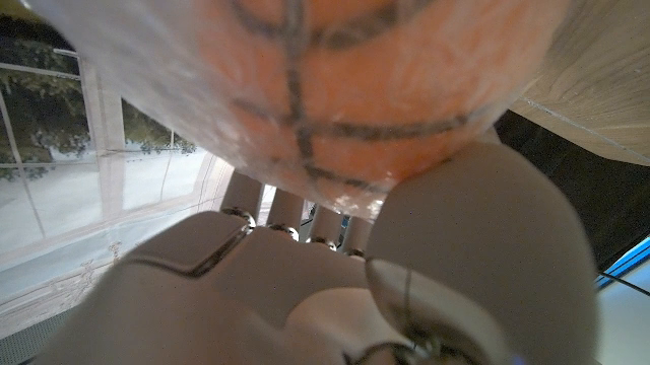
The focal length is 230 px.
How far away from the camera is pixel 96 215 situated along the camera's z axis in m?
0.459

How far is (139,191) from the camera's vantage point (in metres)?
0.494

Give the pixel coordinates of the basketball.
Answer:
(345,82)

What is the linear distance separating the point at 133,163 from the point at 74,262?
263 mm

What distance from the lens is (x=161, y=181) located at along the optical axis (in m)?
0.520

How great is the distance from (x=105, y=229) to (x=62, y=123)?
25.0 centimetres

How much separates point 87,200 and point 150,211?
14.2 centimetres

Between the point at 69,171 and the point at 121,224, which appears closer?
the point at 69,171

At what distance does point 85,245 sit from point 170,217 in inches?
6.42

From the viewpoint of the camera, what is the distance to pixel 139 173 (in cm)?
45.8

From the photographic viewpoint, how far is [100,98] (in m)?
0.353

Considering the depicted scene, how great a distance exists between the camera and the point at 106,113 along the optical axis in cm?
36.5

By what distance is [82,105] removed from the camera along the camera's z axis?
13.59 inches

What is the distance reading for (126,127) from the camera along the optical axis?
0.391 meters

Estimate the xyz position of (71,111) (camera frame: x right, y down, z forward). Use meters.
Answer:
(-0.389, -0.111, 0.341)

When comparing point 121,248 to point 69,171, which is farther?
point 121,248

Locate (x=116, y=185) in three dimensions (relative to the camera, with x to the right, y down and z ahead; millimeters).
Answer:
(-417, -10, 442)
